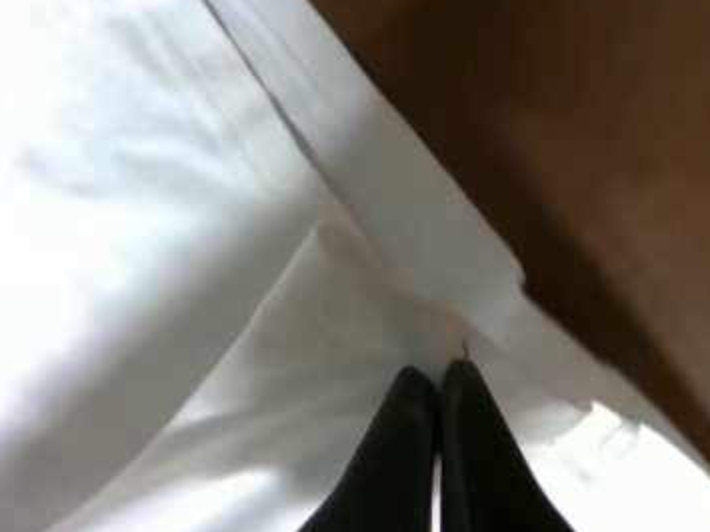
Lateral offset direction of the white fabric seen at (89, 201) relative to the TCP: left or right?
Confirmed: left.
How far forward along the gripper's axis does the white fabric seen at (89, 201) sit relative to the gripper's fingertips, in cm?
10.2 cm along the approach axis.
